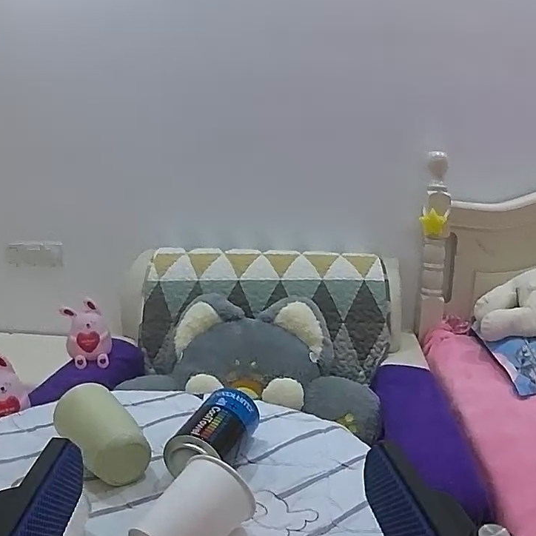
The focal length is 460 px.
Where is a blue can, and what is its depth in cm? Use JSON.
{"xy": [219, 427], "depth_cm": 43.7}
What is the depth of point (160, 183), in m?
1.319
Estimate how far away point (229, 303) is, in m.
1.134
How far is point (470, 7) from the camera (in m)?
0.929
